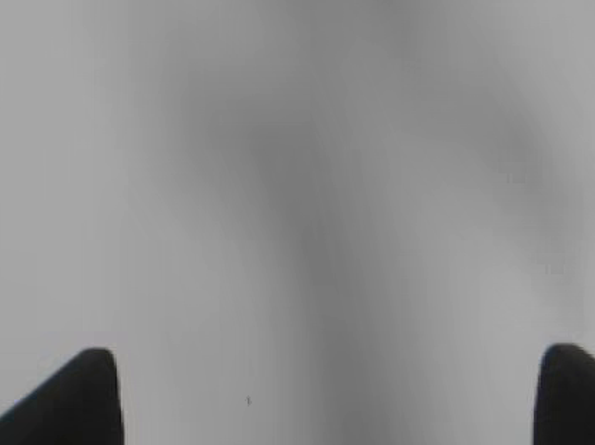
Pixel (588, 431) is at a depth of 10 cm.
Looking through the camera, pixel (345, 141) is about 28 cm away.
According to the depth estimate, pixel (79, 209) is 33 cm from the camera.
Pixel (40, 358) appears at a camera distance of 35 cm.
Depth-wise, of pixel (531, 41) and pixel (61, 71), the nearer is pixel (531, 41).
